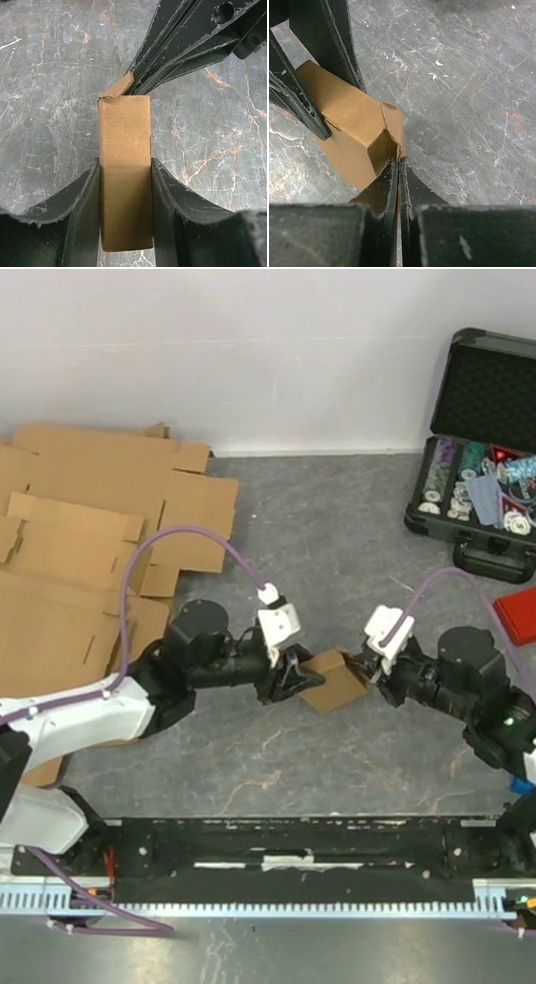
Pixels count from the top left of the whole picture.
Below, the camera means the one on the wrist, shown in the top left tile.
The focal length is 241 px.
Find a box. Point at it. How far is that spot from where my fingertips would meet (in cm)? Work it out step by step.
Where the fingertips would meet: pixel (126, 164), depth ≈ 14.9 cm
Box: pixel (124, 167), depth ≈ 12.7 cm
Forward = object depth − fingertip depth = 12.7 − 14.9 = -2.2 cm
Right of the fingertips ≈ -0.1 cm
Down from the fingertips ≈ -0.1 cm
Total distance = √(forward² + right² + down²) = √((-2.2)² + (-0.1)² + (-0.1)²) = 2.2 cm
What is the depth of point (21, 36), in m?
0.353
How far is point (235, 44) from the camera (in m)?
0.149
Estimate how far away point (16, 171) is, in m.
0.269
